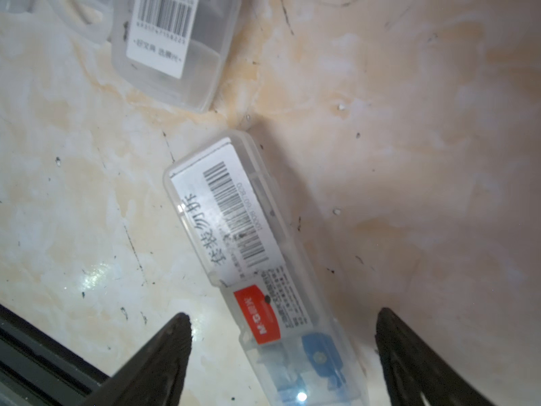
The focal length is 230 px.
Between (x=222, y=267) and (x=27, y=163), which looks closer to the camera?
(x=222, y=267)

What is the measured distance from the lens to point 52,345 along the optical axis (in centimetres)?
16.7

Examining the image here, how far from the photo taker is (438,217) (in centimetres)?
8.5

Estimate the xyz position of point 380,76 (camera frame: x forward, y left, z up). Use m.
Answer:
(0.081, -0.041, 0.044)

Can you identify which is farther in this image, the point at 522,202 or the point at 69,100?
the point at 69,100

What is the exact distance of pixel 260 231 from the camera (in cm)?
8.7

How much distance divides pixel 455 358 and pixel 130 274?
0.164 m

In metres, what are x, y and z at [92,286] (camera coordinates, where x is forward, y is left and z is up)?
(0.145, 0.107, -0.046)

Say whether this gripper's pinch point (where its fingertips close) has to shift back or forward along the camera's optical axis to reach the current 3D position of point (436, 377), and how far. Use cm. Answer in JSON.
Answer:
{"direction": "back", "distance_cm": 3.2}

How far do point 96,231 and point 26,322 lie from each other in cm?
10.1

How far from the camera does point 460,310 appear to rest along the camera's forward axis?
8.9 centimetres

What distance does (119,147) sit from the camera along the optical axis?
0.120 m

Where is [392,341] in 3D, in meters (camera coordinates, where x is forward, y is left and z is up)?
(0.083, -0.046, -0.048)

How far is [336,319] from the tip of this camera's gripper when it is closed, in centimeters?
2.4

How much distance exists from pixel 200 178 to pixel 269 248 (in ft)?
0.120

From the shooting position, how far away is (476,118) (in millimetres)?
75

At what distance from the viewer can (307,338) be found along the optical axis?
91 millimetres

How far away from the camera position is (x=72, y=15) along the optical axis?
110 mm

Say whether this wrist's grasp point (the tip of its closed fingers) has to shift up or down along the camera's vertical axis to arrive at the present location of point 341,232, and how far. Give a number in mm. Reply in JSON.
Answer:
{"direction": "up", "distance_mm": 36}

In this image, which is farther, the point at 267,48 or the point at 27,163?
the point at 27,163

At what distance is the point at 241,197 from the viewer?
87 mm

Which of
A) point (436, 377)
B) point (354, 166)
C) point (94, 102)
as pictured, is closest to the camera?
point (436, 377)

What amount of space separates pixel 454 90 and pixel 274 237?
81 millimetres

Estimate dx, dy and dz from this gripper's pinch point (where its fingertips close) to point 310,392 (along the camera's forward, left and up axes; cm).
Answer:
(0.2, -1.1, -2.8)

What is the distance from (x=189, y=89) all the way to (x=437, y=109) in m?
0.092

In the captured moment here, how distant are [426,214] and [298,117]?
63mm

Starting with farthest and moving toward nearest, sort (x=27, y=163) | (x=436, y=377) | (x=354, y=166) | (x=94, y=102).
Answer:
(x=27, y=163) → (x=94, y=102) → (x=354, y=166) → (x=436, y=377)
